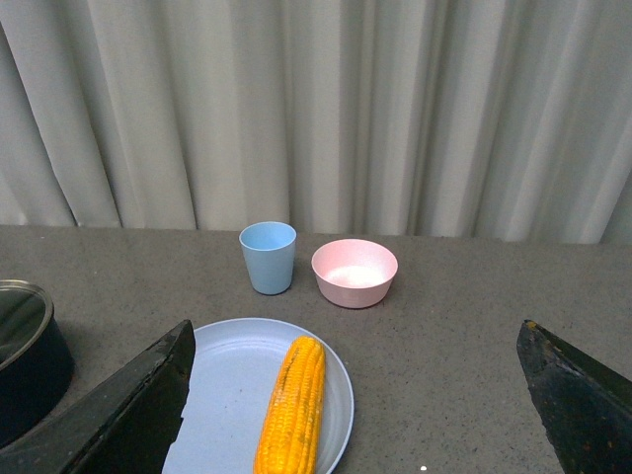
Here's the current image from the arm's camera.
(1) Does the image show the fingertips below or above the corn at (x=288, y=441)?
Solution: above
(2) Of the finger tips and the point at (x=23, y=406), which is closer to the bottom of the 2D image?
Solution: the point at (x=23, y=406)
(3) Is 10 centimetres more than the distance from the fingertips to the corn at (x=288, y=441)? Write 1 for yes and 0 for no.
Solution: 0
